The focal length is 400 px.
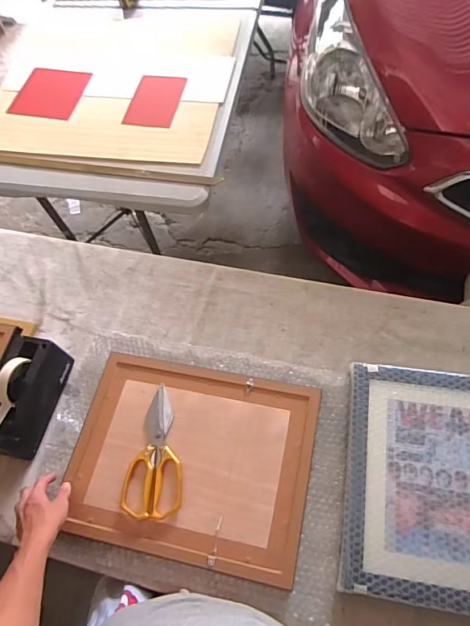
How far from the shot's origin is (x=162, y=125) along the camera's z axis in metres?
1.164

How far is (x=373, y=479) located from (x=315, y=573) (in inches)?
6.76

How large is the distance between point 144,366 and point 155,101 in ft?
2.662

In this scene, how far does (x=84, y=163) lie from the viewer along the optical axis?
3.626ft

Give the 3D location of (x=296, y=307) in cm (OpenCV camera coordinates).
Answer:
(12.6, -1.0, 82.8)

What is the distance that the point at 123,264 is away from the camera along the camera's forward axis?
3.058 feet

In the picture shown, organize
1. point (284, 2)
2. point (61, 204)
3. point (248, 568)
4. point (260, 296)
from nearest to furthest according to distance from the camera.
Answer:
point (248, 568)
point (260, 296)
point (284, 2)
point (61, 204)

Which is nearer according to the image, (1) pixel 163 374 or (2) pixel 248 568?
(2) pixel 248 568

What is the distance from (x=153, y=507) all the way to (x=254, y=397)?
249 mm

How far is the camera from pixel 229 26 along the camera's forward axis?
4.281 ft

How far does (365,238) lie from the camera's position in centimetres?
135.3

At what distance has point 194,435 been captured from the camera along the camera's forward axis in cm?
69.8

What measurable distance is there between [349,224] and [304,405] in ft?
2.743

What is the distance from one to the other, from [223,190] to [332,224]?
2.774ft

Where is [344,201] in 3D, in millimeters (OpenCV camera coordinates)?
(350, -353, 1319)

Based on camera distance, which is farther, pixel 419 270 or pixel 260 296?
pixel 419 270

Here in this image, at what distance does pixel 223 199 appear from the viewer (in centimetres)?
205.8

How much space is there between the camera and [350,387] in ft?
2.369

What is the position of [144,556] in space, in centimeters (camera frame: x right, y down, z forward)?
(-14.6, 39.4, 62.7)

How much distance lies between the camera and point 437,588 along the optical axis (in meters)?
0.548

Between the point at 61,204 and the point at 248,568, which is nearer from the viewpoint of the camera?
the point at 248,568

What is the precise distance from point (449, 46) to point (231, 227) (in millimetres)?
1101

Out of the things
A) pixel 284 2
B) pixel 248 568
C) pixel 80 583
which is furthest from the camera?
pixel 284 2
